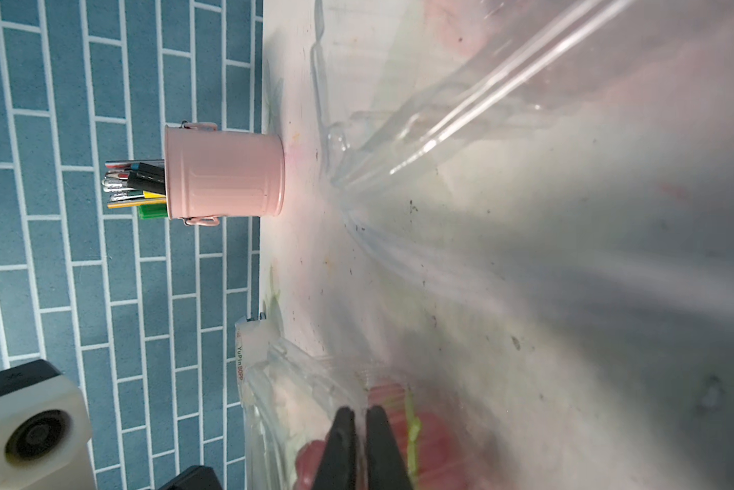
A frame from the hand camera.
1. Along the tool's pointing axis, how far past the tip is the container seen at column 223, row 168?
About 27.4 centimeters along the axis.
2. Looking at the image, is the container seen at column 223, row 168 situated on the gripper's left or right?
Confirmed: left.
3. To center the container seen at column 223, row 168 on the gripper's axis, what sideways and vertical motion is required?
Go 13.2 centimeters left and 2.5 centimeters down.
